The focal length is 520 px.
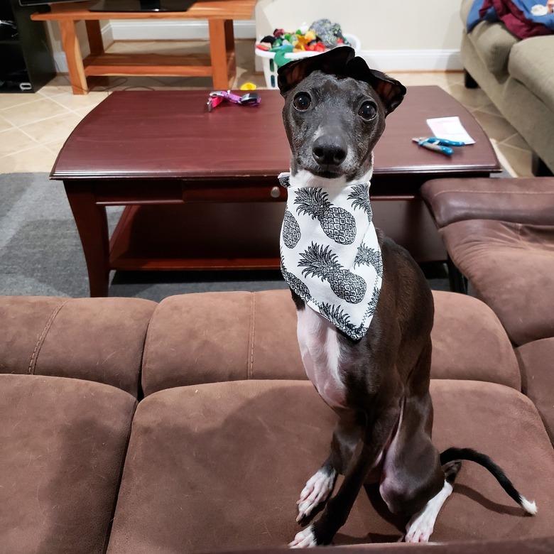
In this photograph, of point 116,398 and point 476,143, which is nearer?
point 116,398

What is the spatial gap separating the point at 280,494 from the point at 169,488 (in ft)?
0.67

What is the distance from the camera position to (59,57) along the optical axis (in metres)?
4.11

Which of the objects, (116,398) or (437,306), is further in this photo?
(437,306)

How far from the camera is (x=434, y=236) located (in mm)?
2158

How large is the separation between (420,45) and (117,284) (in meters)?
3.19

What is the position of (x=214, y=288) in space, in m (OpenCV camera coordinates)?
(-0.25, 0.04, 2.10)

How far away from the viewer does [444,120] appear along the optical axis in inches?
82.2

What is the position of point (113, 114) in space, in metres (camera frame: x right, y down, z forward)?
(-0.68, -0.67, 2.15)

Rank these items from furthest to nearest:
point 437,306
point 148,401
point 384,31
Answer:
1. point 384,31
2. point 437,306
3. point 148,401

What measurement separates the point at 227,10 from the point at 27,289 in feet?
7.68

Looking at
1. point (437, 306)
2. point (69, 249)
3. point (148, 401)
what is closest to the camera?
point (148, 401)

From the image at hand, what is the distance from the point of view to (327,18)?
3.87m

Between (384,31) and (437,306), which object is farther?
(384,31)

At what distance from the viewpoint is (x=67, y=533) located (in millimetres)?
866

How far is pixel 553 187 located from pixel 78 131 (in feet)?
5.62

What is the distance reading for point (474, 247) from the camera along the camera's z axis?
147 centimetres

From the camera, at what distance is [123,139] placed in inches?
76.9

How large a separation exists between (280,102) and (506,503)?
1830 mm

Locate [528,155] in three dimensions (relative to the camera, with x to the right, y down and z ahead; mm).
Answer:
(1438, -696, 2953)

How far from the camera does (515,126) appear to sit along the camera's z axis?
2895 millimetres

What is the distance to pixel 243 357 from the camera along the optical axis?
1.22 m

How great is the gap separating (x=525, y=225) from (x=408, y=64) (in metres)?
2.96
